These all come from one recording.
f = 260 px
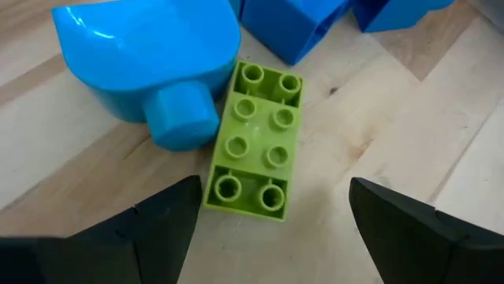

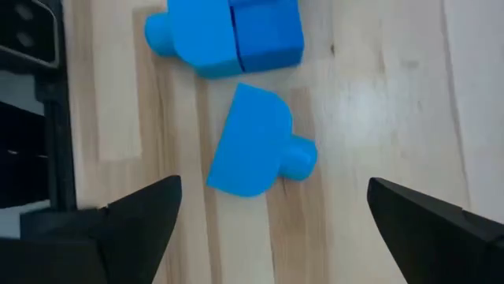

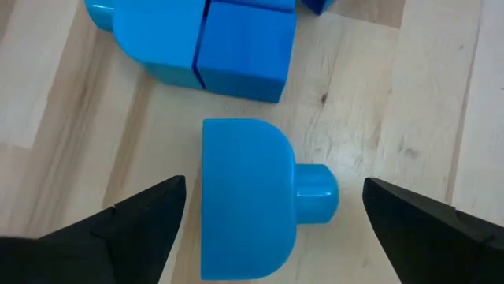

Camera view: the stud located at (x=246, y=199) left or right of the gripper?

left

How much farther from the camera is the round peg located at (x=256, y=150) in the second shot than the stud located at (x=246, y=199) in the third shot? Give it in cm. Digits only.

4.9

